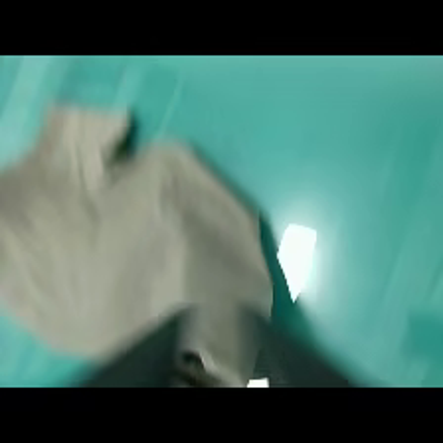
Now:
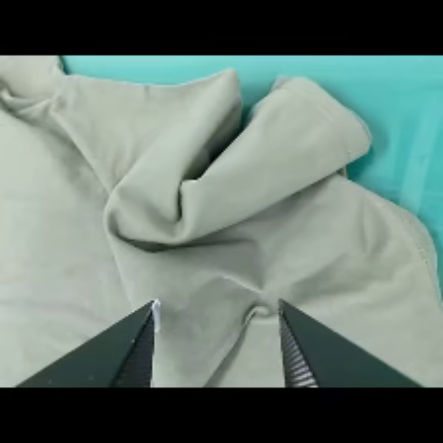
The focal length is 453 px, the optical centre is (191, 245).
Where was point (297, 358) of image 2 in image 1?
on the gripper
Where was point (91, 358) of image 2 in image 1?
on the gripper
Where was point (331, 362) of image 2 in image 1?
on the gripper
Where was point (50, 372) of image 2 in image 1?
on the gripper
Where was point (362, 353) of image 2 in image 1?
on the gripper
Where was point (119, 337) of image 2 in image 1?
on the gripper
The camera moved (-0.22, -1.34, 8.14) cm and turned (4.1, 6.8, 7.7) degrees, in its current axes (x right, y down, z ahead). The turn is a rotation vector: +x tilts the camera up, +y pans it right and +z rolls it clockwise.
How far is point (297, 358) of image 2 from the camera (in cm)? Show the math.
In image 1: it moves with the camera, so can't triangulate
Estimated depth ≈ 14.5 cm
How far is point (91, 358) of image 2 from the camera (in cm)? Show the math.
In image 1: it moves with the camera, so can't triangulate
Estimated depth ≈ 11.8 cm
